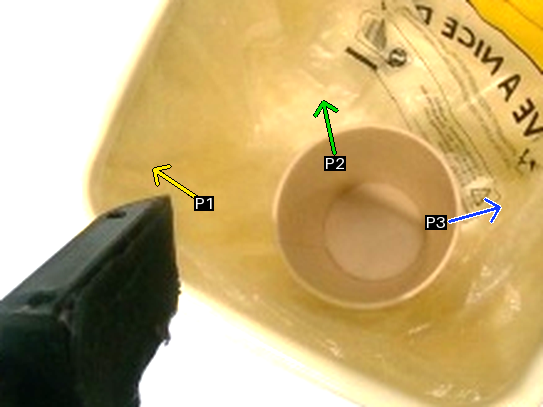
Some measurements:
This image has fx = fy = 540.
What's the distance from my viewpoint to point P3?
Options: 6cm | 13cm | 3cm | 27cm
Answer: 27cm
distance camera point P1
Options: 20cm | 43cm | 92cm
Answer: 20cm
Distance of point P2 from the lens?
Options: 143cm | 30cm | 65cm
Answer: 30cm
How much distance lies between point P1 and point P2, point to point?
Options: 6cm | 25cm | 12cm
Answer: 12cm
